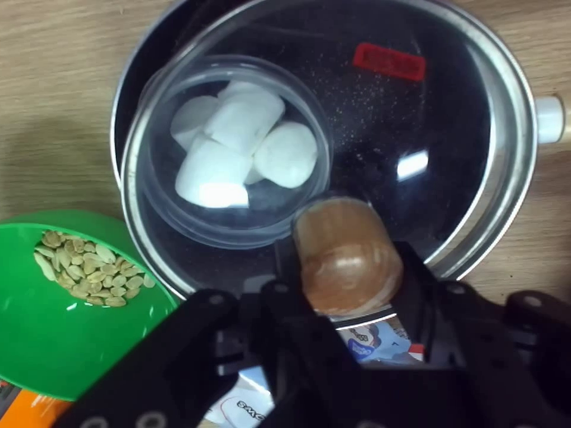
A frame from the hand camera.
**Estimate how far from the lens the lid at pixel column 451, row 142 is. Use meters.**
0.195 meters

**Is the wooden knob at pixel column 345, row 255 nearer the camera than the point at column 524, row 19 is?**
Yes

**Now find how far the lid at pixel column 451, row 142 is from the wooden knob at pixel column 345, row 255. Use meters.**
0.083 meters

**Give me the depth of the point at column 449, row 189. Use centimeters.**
20.3 centimeters

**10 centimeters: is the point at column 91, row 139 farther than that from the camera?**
Yes

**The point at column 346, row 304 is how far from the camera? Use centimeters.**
15.4 centimeters

